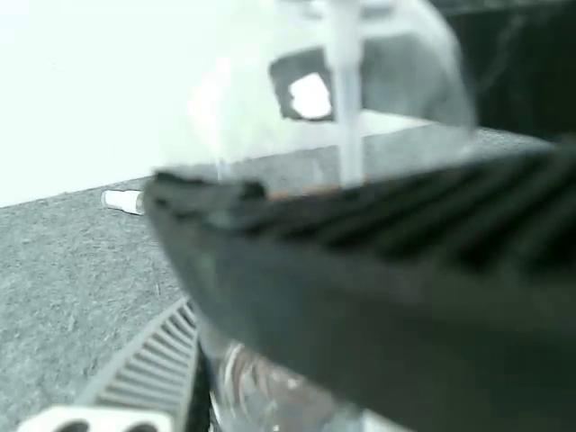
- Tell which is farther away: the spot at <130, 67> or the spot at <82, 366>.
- The spot at <130, 67>
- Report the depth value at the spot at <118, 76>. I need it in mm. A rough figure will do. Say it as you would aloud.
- Four hundred five millimetres
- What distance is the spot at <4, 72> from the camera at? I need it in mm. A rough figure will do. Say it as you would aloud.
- Three hundred sixty-five millimetres
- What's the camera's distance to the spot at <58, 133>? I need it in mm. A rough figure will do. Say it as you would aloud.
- Four hundred thirteen millimetres
